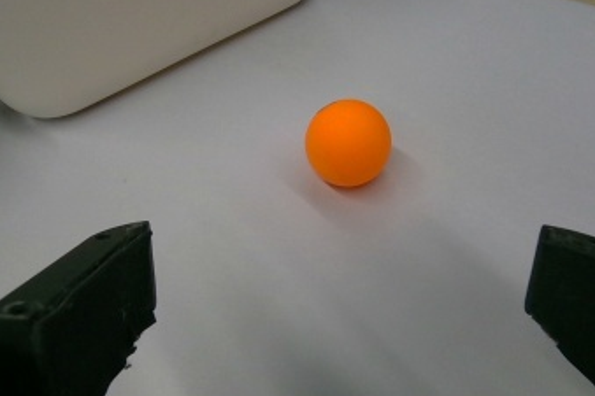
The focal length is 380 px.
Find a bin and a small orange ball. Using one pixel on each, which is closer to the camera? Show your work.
Bin: at (104, 39), depth ≈ 21.9 cm
Small orange ball: at (348, 142), depth ≈ 16.4 cm
Compare the depths: 16.4 < 21.9
Closer to the camera: small orange ball
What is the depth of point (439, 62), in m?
0.248
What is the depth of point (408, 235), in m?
0.168
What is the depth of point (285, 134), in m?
0.217
